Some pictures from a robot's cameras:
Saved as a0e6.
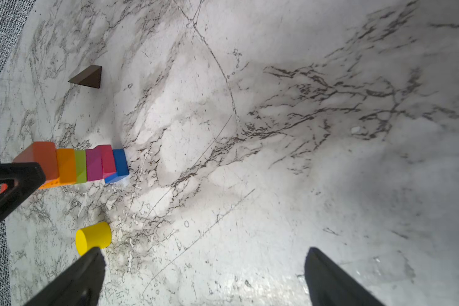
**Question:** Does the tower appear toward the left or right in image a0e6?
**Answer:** left

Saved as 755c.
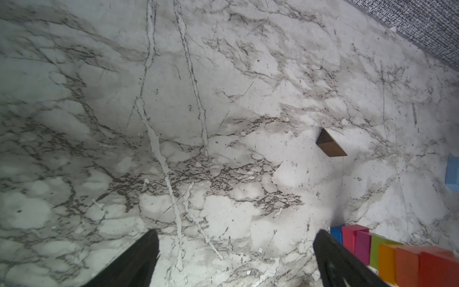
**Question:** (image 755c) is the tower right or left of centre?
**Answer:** right

